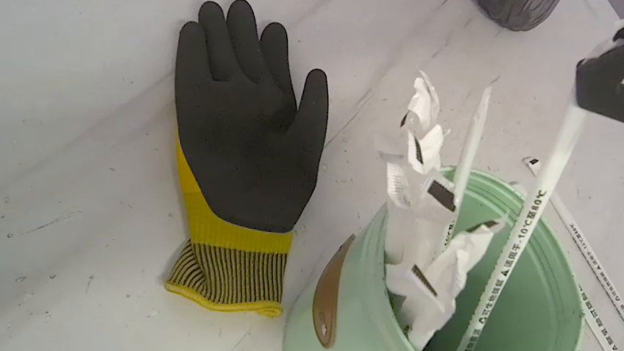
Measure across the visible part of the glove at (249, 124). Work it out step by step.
Real size: about 22.2 cm
Endpoints: (241, 310), (255, 18)
Size in pixels = sqrt((255 - 241)^2 + (310 - 18)^2) = 292 px
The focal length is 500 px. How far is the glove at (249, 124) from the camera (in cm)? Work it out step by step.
Distance = focal length * real size / size in pixels = 500 * 22.2 / 292 = 38.0 cm
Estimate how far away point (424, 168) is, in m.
0.155
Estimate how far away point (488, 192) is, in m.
0.253
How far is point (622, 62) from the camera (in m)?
0.180
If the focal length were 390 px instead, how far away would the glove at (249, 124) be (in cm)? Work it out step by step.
Distance = focal length * real size / size in pixels = 390 * 22.2 / 292 = 29.7 cm
